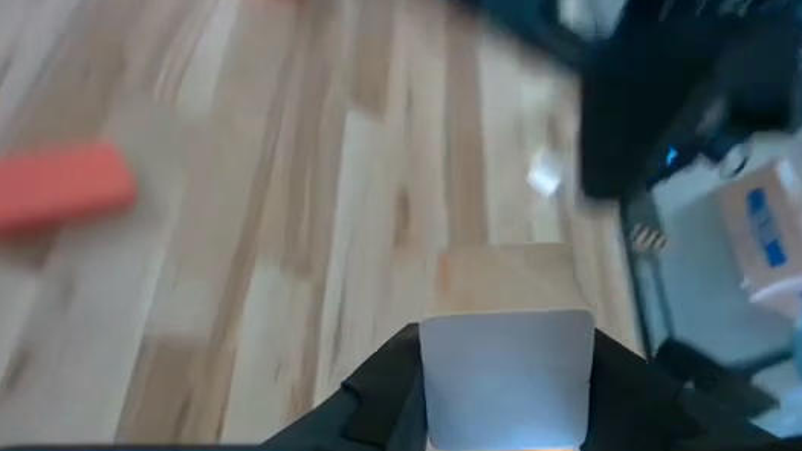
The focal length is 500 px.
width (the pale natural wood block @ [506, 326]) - 29 mm
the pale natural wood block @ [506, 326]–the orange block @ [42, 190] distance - 239 mm
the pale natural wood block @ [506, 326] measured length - 43 mm
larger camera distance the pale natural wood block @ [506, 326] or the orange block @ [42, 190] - the orange block
